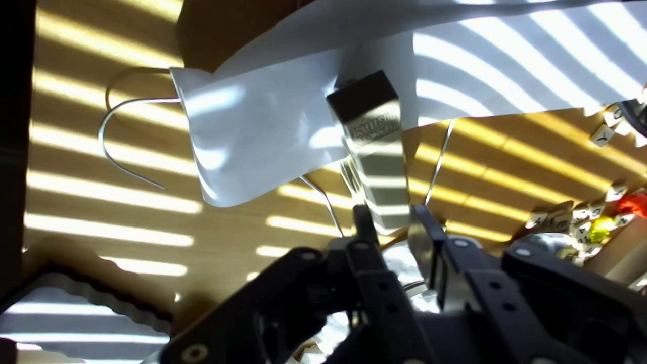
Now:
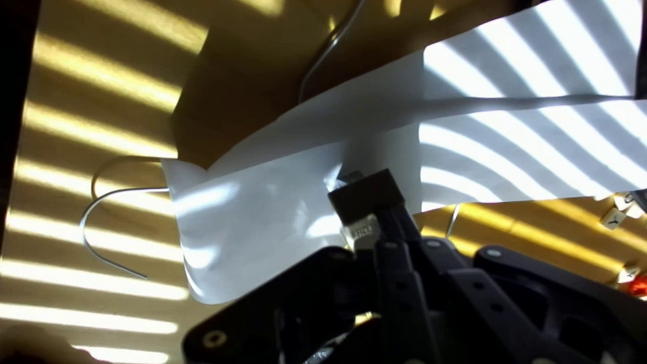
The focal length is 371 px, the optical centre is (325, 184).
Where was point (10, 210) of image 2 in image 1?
[32, 122]
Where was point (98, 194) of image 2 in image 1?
[112, 105]
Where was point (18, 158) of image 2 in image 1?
[35, 70]
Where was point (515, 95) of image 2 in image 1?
[506, 1]
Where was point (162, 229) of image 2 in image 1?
[174, 142]
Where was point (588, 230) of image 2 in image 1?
[578, 148]
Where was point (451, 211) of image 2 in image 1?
[445, 127]
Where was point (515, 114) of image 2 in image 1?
[506, 20]
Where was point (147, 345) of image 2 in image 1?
[167, 257]
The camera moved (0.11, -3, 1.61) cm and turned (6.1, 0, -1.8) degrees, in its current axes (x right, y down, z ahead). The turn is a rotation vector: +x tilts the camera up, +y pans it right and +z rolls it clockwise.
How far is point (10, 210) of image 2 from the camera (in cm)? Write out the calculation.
In image 1: (32, 122)
Lens distortion: small
With the camera's turn undone = (32, 122) rotated by (-6.1, 0, 1.8) degrees = (37, 153)
Parallax in y = 153 - 210 = -57 px
Pixels from centre = 153 - 184 = -31 px
Depth = (focal length × move down - pixels from centre × move ahead) / parallax = (371 × (-3) - (-31) × 1.61) / (-57) = (-1113 - (-49.91)) / (-57) = -1063.09 / (-57) = 18.7 cm
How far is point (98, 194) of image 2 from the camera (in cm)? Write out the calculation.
In image 1: (112, 105)
Lens distortion: small
With the camera's turn undone = (112, 105) rotated by (-6.1, 0, 1.8) degrees = (118, 139)
Parallax in y = 139 - 194 = -55 px
Pixels from centre = 139 - 184 = -45 px
Depth = (focal length × move down - pixels from centre × move ahead) / parallax = (371 × (-3) - (-45) × 1.61) / (-55) = (-1113 - (-72.45)) / (-55) = -1040.55 / (-55) = 18.9 cm
